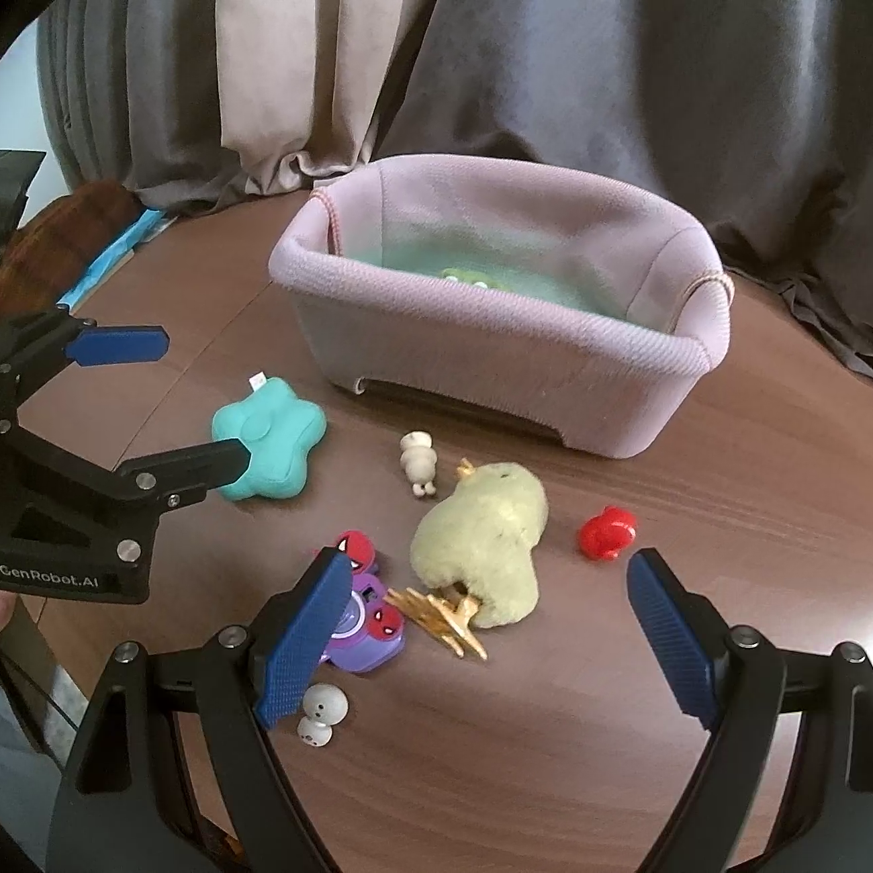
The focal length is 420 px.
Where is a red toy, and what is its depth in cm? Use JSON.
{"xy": [611, 532], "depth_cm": 18.3}
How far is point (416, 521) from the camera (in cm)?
21.0
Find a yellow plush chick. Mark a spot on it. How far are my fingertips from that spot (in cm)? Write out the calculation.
Where the fingertips would meet: at (494, 552), depth ~ 12.9 cm
Yellow plush chick: at (473, 544), depth ~ 15.4 cm
Forward = object depth - fingertip depth = 15.4 - 12.9 = 2.5 cm
Right of the fingertips ~ -0.8 cm
Down from the fingertips ~ 0.4 cm
Straight-line distance = sqrt(forward**2 + right**2 + down**2) = sqrt(2.5**2 + (-0.8)**2 + 0.4**2) = 2.7 cm
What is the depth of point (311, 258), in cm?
16.6
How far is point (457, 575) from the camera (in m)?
0.152
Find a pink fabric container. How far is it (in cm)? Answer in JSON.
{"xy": [376, 225], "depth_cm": 24.5}
